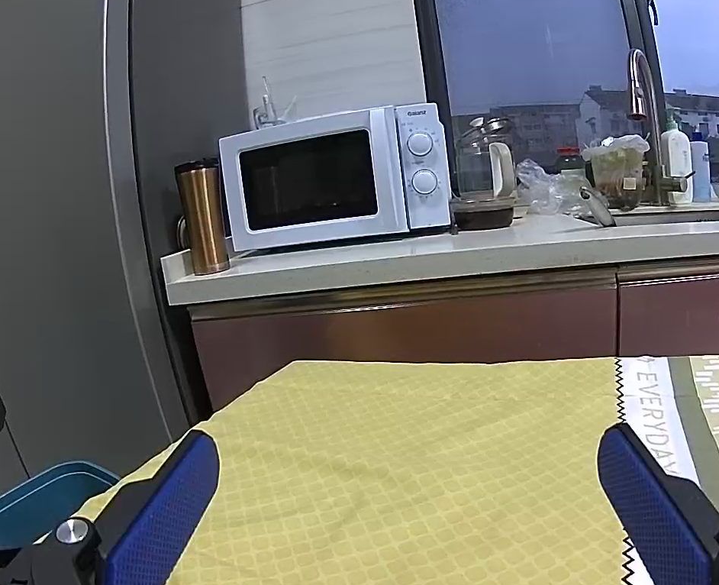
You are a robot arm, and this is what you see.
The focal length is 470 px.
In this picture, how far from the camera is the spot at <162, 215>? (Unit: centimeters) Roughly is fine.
79 cm
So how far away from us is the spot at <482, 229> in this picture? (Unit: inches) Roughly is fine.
35 in
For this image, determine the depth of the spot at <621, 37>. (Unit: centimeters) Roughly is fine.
114 cm
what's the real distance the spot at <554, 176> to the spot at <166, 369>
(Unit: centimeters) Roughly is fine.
101 cm
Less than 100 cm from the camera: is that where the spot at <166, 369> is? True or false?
True
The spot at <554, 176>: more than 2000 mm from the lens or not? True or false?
False
